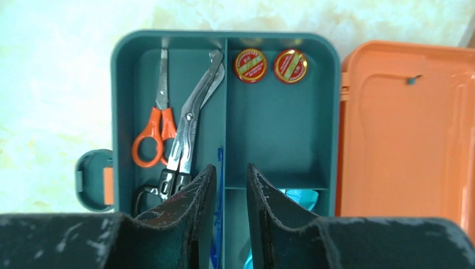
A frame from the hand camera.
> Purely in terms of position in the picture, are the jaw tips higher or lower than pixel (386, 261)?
Higher
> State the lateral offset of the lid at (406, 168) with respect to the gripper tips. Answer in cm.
Right 16.0 centimetres
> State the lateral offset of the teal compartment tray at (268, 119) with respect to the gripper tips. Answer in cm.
Right 2.8 centimetres
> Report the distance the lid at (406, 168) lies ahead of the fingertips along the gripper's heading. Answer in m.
0.040 metres
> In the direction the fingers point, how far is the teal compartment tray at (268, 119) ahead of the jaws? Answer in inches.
2.1 inches
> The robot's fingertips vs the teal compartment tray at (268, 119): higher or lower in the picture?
Lower
